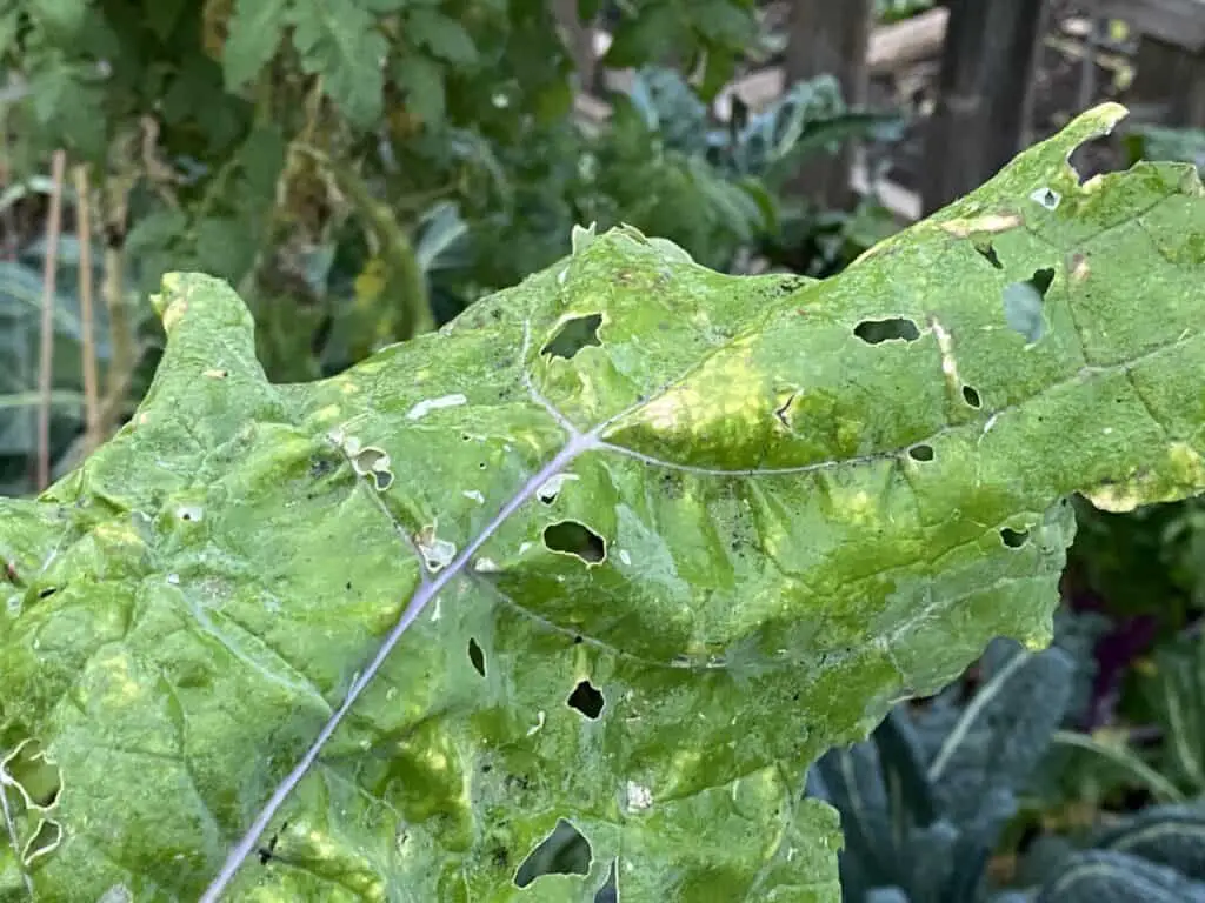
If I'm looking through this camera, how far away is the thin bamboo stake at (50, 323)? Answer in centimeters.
181.9 cm or so.
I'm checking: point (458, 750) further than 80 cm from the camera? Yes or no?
yes
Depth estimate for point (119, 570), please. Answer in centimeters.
Point (119, 570) sits about 100.7 cm away.
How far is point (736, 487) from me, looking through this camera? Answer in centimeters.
Looks like 105.5 cm.
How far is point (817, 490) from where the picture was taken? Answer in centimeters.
Somewhere near 105.0 cm.
